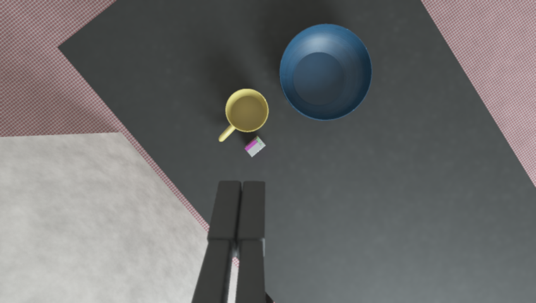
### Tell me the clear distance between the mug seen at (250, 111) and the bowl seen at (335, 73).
4 centimeters

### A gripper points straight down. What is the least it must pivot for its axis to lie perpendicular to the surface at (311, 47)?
35 deg

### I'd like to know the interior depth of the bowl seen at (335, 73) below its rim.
5 centimeters

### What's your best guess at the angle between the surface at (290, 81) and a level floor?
33 deg

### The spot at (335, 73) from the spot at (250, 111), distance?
20 centimeters

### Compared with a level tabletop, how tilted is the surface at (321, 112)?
41 deg

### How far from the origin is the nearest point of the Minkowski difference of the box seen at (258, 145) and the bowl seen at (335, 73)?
9 centimeters

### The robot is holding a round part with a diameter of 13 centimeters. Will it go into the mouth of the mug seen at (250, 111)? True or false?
False

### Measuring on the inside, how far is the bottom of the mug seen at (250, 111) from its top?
6 centimeters

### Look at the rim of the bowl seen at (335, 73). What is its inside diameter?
18 centimeters

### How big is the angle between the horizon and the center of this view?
83 deg

